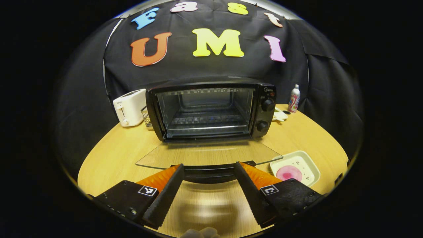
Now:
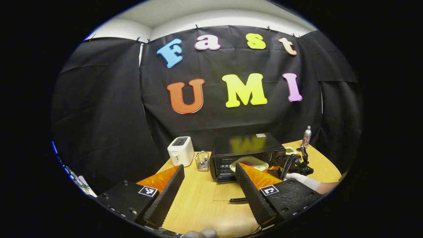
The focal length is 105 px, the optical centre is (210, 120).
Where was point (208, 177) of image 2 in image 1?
[156, 138]
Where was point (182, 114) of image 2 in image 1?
[142, 67]
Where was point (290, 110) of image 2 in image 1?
[272, 69]
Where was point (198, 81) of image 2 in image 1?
[165, 34]
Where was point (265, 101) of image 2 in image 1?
[241, 55]
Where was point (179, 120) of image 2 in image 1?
[138, 73]
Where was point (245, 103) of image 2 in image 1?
[216, 53]
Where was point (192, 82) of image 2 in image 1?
[158, 36]
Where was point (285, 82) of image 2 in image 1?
[266, 42]
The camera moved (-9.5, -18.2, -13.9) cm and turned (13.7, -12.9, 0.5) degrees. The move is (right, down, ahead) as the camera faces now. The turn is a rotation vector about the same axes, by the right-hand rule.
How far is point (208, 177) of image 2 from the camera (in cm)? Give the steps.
Match in image 1: (156, 138)
Lens distortion: too large to triangulate
Depth by eye ≈ 47.2 cm
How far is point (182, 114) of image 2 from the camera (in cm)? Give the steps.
Match in image 1: (142, 67)
Lens distortion: too large to triangulate
Depth by eye ≈ 77.5 cm
